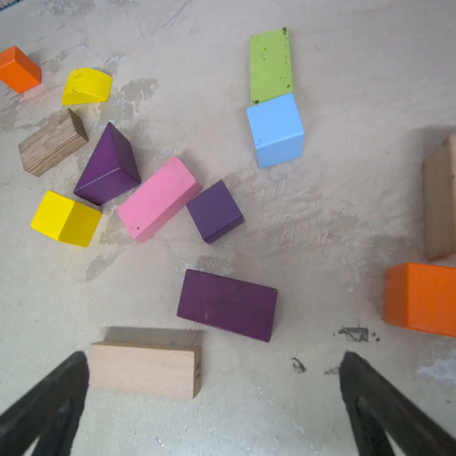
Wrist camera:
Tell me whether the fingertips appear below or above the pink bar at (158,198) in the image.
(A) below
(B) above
(A)
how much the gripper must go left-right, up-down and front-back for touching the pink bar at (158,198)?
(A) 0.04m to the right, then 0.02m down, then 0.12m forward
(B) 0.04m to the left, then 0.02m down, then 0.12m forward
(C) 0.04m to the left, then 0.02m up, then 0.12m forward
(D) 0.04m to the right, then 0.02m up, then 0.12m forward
(C)
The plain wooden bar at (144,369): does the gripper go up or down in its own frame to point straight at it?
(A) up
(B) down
(B)
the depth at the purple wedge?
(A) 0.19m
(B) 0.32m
(A)
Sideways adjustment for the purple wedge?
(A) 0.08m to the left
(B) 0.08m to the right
(A)
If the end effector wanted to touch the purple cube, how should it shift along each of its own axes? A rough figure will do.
0.00m to the left, then 0.02m up, then 0.10m forward.
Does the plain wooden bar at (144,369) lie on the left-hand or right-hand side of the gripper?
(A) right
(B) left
(B)
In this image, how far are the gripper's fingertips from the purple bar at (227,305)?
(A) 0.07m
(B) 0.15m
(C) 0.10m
(A)
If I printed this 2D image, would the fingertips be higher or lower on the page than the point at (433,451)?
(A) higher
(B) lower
(A)
